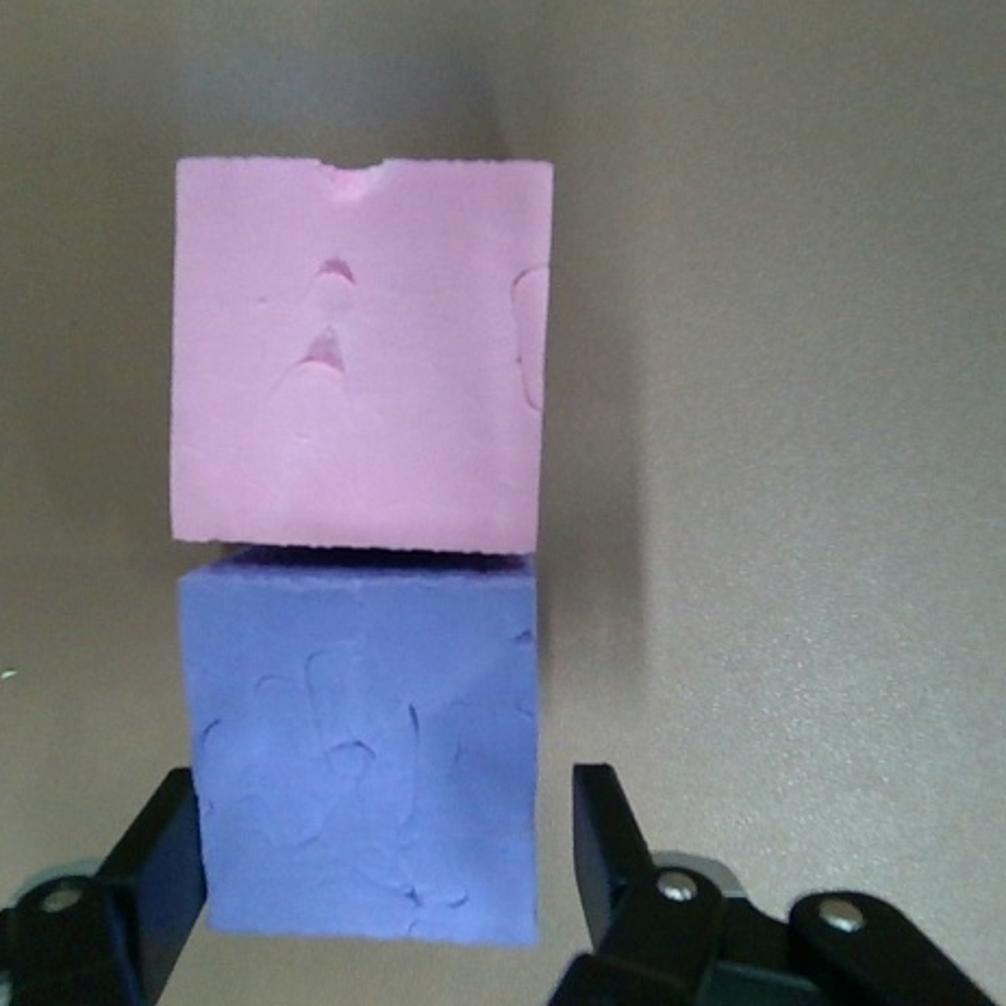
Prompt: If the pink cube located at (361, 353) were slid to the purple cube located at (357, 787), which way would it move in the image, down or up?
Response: Down

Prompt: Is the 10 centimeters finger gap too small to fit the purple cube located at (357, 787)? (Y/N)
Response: N

